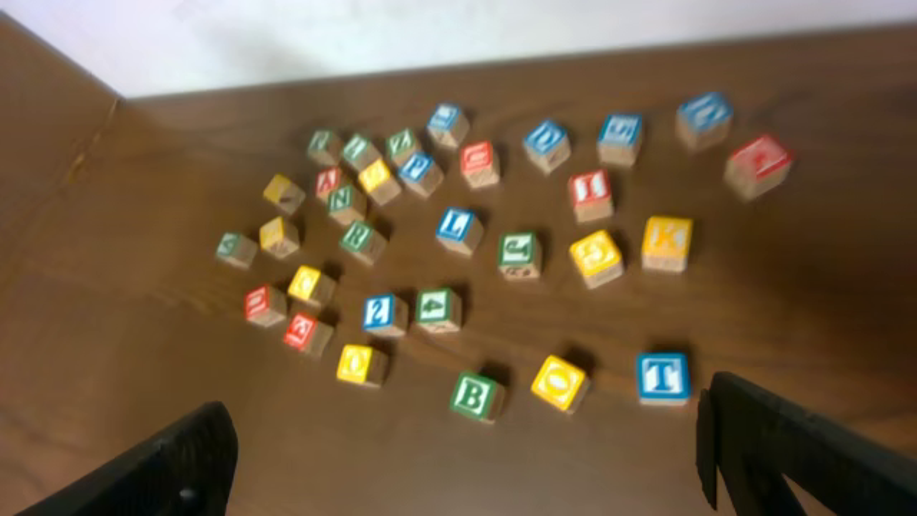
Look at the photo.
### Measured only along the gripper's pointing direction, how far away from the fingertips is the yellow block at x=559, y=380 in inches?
7.7

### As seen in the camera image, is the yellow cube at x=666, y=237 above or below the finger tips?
above

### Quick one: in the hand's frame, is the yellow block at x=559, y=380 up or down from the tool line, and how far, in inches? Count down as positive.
5.9

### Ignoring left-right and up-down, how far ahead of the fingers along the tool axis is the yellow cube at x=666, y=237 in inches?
9.8

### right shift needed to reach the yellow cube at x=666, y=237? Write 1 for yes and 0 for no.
1

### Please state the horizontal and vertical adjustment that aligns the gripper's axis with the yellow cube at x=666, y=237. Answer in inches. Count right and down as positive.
(6.2, 2.4)

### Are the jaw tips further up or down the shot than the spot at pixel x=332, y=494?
up

